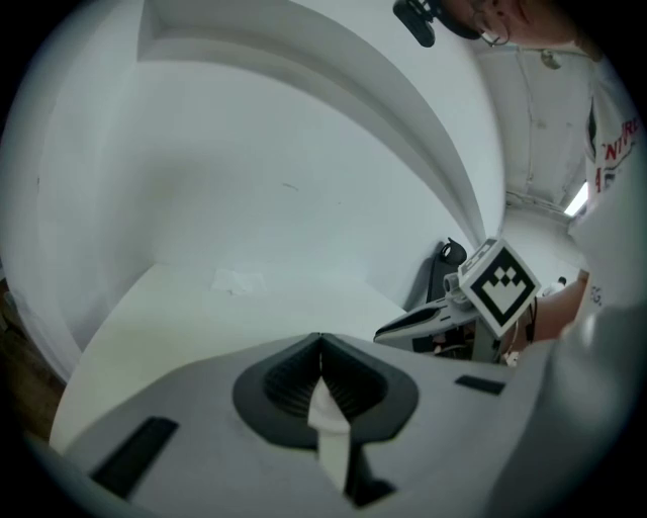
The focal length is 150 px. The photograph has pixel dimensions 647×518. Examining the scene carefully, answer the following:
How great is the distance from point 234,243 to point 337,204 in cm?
33.5

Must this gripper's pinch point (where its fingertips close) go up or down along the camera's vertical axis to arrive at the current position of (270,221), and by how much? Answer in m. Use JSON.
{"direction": "up", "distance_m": 0.160}

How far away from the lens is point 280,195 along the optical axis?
394 mm

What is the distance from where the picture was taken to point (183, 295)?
251 millimetres

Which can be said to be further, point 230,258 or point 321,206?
point 321,206

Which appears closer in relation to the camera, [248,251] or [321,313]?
[321,313]

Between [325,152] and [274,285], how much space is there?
16.35 inches

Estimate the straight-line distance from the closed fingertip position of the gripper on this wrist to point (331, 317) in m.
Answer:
0.274

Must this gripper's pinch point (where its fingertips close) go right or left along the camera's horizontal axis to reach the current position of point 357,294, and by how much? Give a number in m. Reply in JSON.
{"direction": "right", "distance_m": 0.112}

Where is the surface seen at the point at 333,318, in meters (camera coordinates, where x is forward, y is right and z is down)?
(0.366, 0.024, 0.148)

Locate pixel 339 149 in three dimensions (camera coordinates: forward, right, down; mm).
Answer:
(408, 48, -337)

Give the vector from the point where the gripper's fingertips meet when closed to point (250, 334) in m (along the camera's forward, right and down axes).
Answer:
(0.133, -0.140, 0.083)

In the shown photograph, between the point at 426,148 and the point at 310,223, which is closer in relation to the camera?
the point at 310,223

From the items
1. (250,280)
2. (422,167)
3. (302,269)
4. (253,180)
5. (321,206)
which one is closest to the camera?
(253,180)

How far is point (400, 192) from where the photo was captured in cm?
59.0

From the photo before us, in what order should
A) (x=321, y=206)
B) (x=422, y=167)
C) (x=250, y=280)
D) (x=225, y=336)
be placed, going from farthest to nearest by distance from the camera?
(x=422, y=167), (x=321, y=206), (x=250, y=280), (x=225, y=336)

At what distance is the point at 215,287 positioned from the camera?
316 millimetres

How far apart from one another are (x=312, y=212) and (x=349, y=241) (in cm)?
18.3

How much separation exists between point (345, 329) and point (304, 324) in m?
0.097

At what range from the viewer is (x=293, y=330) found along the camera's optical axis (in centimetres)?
29.0

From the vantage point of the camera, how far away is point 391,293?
2.831 feet

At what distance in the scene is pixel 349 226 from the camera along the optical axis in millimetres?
536

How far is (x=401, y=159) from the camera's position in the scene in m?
0.524

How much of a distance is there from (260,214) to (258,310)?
0.247 meters

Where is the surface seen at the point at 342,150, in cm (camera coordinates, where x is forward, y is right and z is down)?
(41.2, 5.8, -33.7)

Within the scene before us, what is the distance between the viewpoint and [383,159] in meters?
0.488

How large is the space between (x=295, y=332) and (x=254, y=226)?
0.293 m
